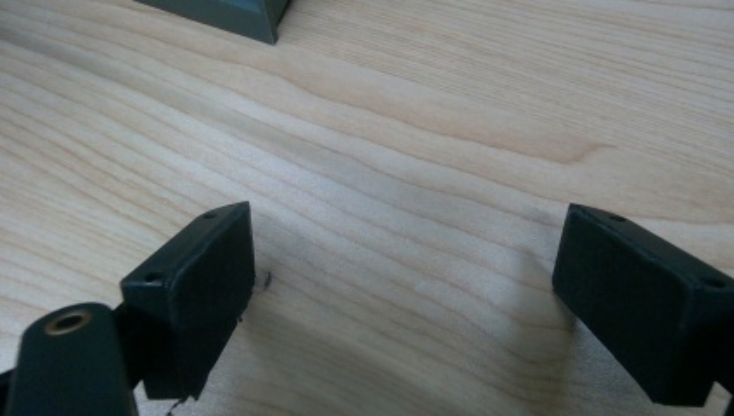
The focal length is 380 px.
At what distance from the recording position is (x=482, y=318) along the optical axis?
98 mm

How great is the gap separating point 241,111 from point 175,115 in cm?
2.3

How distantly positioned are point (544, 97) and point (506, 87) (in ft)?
0.04

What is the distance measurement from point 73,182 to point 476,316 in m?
0.13

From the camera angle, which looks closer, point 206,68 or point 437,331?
point 437,331

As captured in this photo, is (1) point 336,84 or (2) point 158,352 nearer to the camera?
(2) point 158,352

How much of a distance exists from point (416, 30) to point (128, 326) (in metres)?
0.14

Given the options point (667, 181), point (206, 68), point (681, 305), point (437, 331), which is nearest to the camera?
point (681, 305)

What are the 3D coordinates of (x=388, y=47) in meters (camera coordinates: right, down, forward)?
(0.009, -0.062, 0.145)

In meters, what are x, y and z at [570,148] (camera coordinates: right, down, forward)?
(0.067, -0.019, 0.123)

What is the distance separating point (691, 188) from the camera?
11.5 cm

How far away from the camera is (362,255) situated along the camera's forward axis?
0.346ft

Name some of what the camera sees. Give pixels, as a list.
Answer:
- basket (234, 14)

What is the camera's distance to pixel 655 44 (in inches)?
5.71

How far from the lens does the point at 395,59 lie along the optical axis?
14.2 cm

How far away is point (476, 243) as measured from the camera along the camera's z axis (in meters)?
0.11

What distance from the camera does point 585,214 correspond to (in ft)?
0.27

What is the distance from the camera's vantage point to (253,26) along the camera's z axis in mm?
141
